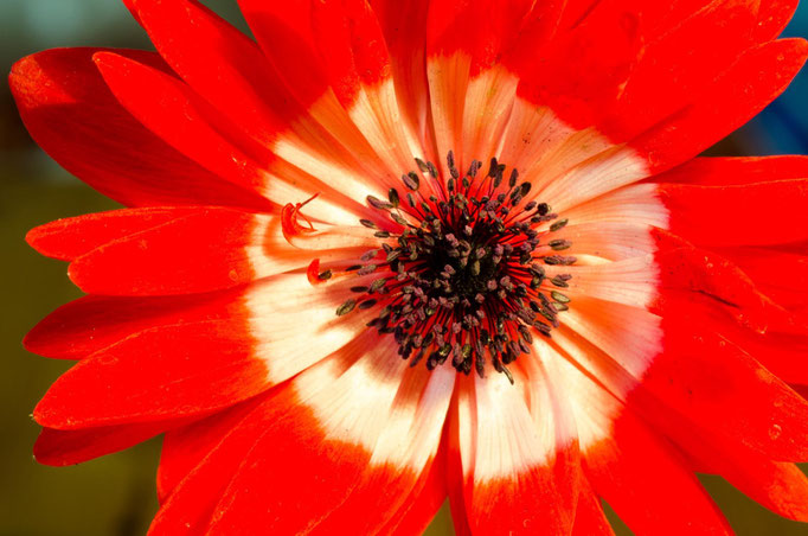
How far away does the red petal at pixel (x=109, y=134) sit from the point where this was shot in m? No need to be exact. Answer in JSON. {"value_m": 0.08}
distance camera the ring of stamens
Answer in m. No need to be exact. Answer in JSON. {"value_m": 0.08}
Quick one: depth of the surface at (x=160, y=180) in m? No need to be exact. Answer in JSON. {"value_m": 0.08}
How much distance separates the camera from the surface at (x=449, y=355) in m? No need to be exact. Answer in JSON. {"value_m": 0.09}
